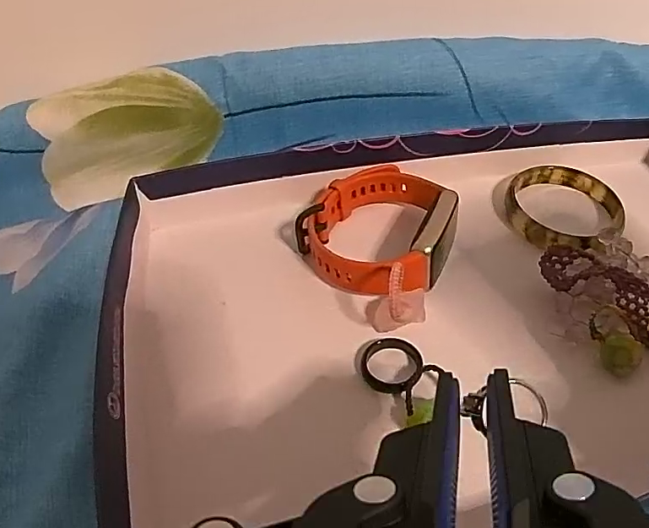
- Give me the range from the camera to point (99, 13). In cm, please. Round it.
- about 26 centimetres
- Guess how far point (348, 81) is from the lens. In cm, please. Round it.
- about 29 centimetres
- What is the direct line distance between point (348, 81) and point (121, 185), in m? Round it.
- about 0.15 metres
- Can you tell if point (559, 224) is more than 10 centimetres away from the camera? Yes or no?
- yes
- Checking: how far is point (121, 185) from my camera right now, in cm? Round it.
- about 30 centimetres
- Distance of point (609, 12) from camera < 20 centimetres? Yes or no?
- no
